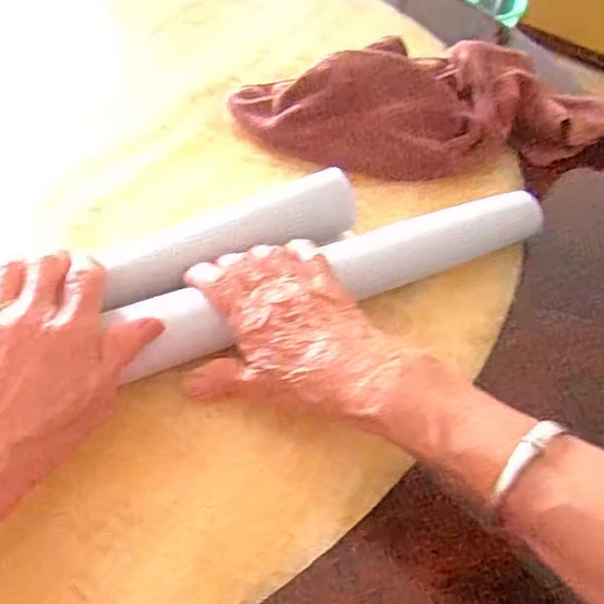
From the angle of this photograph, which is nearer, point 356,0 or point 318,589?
point 318,589

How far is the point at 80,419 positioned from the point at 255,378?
0.09m

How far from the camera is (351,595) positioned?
311mm

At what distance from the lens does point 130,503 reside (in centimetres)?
33.6

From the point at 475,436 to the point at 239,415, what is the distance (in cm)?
14.5

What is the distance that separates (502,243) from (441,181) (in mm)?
104

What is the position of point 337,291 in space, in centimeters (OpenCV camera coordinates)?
(2.1, -0.6, 38.0)

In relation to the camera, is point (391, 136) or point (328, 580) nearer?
point (328, 580)

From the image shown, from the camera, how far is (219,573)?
0.31 metres

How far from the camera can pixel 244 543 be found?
1.062 ft

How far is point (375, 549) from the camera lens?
0.33m

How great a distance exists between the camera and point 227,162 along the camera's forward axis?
0.56 m

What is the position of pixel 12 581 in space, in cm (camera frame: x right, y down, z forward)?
(-13.9, 13.4, 30.2)

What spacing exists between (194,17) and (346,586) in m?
0.67

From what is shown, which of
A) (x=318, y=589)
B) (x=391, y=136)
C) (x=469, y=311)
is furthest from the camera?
(x=391, y=136)

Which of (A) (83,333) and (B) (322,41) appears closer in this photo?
(A) (83,333)

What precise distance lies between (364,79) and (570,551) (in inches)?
16.79

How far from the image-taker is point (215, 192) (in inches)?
20.23

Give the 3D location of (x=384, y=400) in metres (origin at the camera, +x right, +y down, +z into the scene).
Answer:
(0.040, 0.048, 0.308)

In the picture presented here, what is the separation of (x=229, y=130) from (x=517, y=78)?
0.874 ft

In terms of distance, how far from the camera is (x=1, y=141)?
0.61 meters

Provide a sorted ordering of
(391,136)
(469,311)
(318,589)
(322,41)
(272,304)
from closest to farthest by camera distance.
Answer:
1. (318,589)
2. (272,304)
3. (469,311)
4. (391,136)
5. (322,41)

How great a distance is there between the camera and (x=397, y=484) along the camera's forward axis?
13.62 inches
